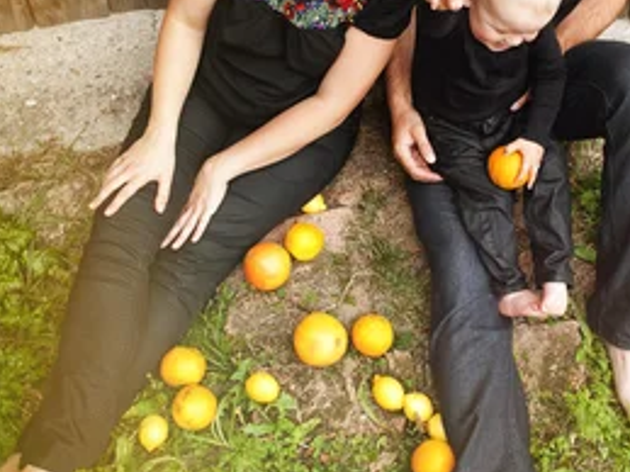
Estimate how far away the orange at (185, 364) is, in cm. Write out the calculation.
Opposite edges: (159, 367), (207, 367)
Physical size ≈ 15.0 cm
Size in pixels = 207 - 159 = 48 px
Focal length ≈ 1030 px
Distance = focal length * physical size / size in pixels = 1030 * 15.0 / 48 = 321.9 cm
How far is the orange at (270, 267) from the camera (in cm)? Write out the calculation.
Opposite edges: (267, 241), (267, 292)
Physical size ≈ 17.1 cm
Size in pixels = 292 - 241 = 51 px
Distance = focal length * physical size / size in pixels = 1030 * 17.1 / 51 = 345.4 cm
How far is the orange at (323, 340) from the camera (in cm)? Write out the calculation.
Opposite edges: (320, 311), (320, 369)
Physical size ≈ 18.4 cm
Size in pixels = 369 - 311 = 58 px
Distance = focal length * physical size / size in pixels = 1030 * 18.4 / 58 = 326.8 cm
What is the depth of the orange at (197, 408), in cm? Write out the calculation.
Opposite edges: (194, 384), (194, 432)
Physical size ≈ 14.7 cm
Size in pixels = 432 - 384 = 48 px
Distance = focal length * physical size / size in pixels = 1030 * 14.7 / 48 = 315.4 cm
